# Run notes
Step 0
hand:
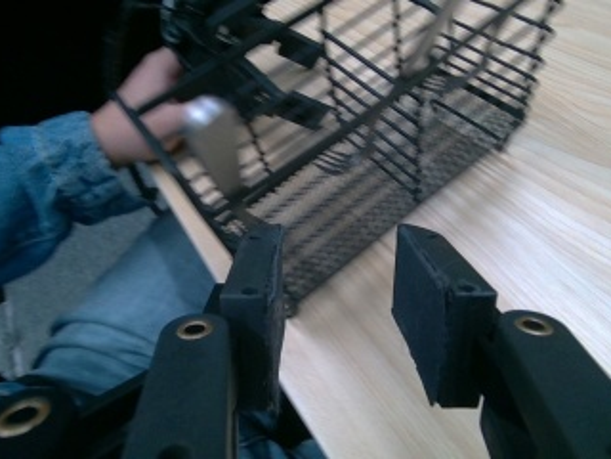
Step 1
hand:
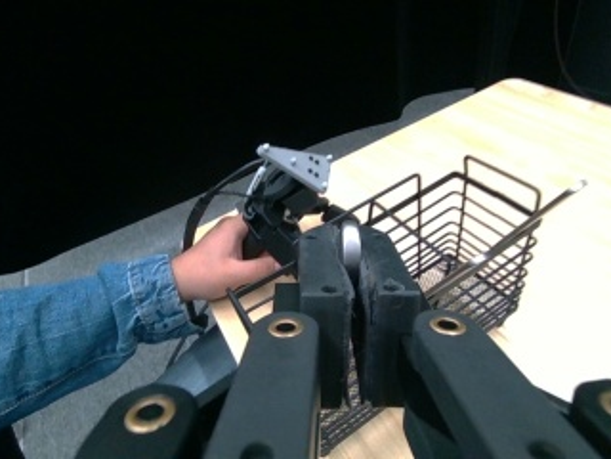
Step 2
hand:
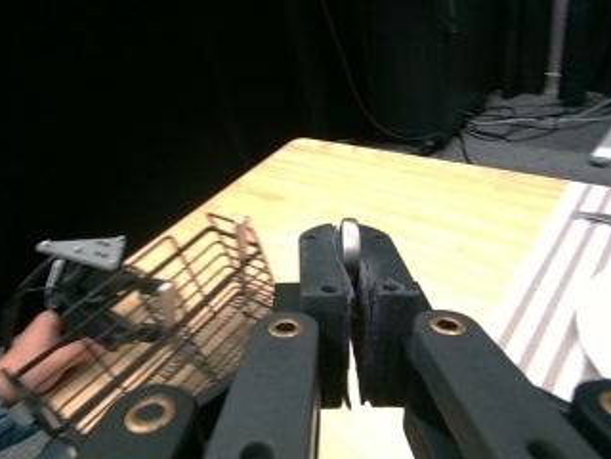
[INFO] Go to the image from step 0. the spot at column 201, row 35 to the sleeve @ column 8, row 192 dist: 7.6 inches
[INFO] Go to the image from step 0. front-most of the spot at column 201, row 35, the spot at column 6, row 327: the spot at column 201, row 35
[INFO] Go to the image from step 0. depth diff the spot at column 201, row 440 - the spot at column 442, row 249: -1.5 inches
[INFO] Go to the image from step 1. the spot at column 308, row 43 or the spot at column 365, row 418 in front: the spot at column 365, row 418
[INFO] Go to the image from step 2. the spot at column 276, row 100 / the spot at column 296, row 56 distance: 7.8 inches
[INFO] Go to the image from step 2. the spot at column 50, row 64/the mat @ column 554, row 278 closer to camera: the mat @ column 554, row 278
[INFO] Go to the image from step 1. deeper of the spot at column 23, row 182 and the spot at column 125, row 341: the spot at column 23, row 182
